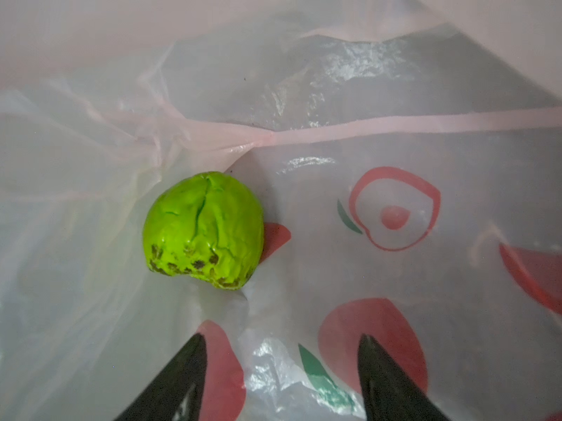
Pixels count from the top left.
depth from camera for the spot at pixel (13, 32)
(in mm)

248

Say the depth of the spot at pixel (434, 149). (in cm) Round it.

14

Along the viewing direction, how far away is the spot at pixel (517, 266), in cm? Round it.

12

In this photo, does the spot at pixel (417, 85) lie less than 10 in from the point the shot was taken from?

Yes

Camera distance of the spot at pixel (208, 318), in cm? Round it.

18

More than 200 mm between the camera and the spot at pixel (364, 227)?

No

